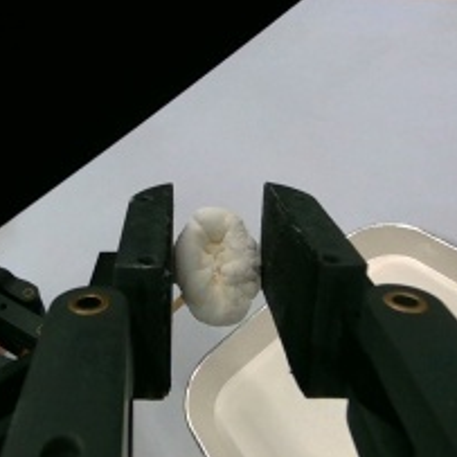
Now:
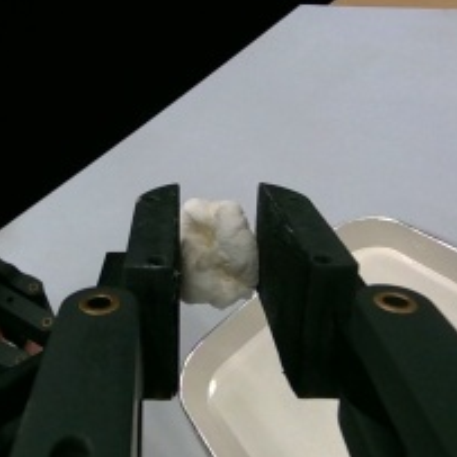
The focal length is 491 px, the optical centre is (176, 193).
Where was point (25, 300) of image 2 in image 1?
[20, 307]
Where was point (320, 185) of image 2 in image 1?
[333, 188]
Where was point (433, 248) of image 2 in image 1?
[456, 259]
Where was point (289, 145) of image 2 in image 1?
[299, 142]
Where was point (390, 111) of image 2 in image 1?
[407, 107]
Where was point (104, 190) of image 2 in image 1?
[108, 186]
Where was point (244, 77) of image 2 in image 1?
[252, 69]
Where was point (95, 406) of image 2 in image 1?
on the gripper
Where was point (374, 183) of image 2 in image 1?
[391, 185]
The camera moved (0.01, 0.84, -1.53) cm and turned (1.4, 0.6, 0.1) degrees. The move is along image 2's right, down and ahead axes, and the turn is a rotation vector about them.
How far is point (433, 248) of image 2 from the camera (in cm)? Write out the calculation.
Same point in image 1: (456, 259)
Lens distortion: small
Without the rotation = (456, 259) rotated by (-1.4, -0.6, -0.1) degrees = (450, 270)
Disparity in y = 270 − 248 = 22 px
Pixels from centre = 270 − 193 = 77 px
Depth = (focal length × move down − pixels from centre × move ahead) ÷ disparity = (491 × 0.84 − 77 × (-1.53)) ÷ 22 = (412.44 − (-117.81)) ÷ 22 = 530.25 ÷ 22 = 24.1 cm
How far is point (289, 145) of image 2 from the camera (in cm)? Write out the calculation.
Same point in image 1: (299, 142)
Lens distortion: small
Without the rotation = (299, 142) rotated by (-1.4, -0.6, -0.1) degrees = (293, 154)
Disparity in y = 154 − 145 = 9 px, too small to triangulate
Estimated depth ≈ 39.9 cm
